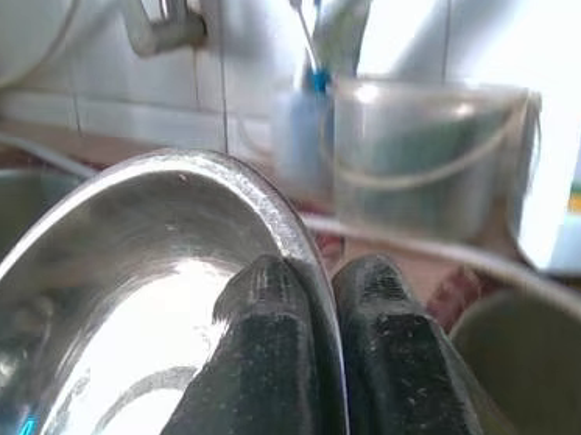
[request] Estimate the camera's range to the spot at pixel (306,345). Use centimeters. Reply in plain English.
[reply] In this image, the depth of the spot at pixel (306,345) is roughly 7 cm.
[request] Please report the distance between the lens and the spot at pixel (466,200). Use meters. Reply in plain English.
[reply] From the viewpoint of this photo, the spot at pixel (466,200) is 0.36 m away.
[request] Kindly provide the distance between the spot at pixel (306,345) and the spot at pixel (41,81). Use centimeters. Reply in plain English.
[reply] The distance separating the spot at pixel (306,345) and the spot at pixel (41,81) is roughly 66 cm.
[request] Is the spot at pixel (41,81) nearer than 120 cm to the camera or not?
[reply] Yes
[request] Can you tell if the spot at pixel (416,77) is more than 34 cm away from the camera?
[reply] Yes
